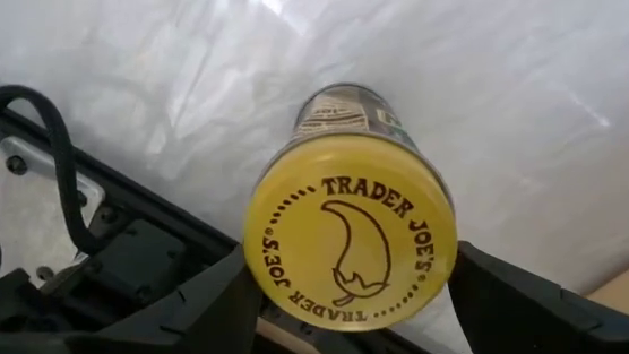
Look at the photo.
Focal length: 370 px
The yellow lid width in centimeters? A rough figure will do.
Approx. 5 cm.

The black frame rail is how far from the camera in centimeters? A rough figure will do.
Approx. 19 cm.

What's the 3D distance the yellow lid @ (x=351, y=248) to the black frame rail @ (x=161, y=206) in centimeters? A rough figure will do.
Approx. 15 cm.

